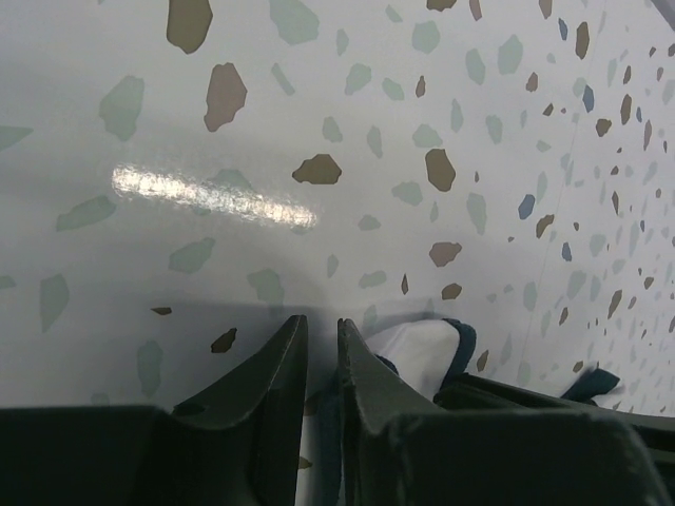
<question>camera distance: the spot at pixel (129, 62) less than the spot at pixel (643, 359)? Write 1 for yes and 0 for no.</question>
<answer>1</answer>
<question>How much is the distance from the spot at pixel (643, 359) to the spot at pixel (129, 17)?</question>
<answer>approximately 43.9 centimetres</answer>
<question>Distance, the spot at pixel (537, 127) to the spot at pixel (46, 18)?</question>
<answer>approximately 21.0 centimetres</answer>
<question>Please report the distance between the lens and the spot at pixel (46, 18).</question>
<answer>approximately 9.8 centimetres</answer>
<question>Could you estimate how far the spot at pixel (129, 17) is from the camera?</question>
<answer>approximately 10.7 centimetres</answer>
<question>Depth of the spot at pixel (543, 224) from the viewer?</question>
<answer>approximately 23.4 centimetres</answer>
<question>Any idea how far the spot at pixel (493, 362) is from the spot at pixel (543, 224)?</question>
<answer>approximately 8.4 centimetres</answer>
